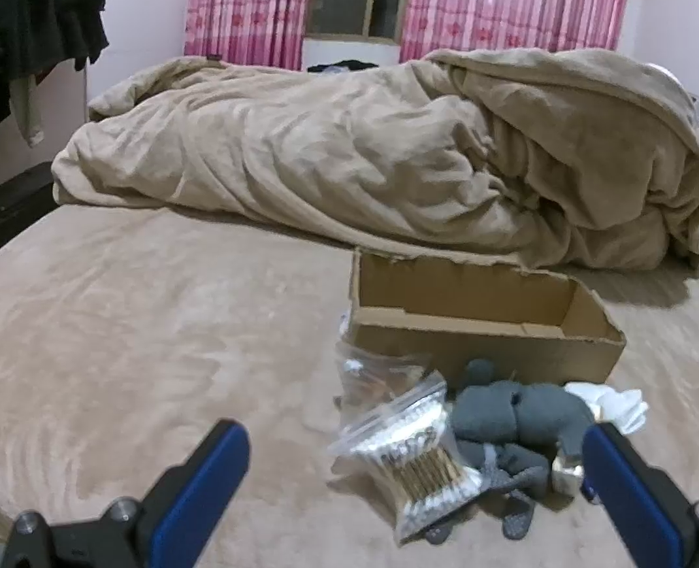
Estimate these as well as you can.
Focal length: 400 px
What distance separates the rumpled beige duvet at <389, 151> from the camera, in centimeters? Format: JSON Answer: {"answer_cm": 50.6}
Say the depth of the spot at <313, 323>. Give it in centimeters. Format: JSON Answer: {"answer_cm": 40.4}
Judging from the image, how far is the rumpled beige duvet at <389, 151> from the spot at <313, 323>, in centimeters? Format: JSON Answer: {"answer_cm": 25.1}
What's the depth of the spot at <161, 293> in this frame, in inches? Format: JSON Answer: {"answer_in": 17.0}
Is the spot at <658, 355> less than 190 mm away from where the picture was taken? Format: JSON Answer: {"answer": false}
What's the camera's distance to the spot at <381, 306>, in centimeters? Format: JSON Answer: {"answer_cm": 42.1}
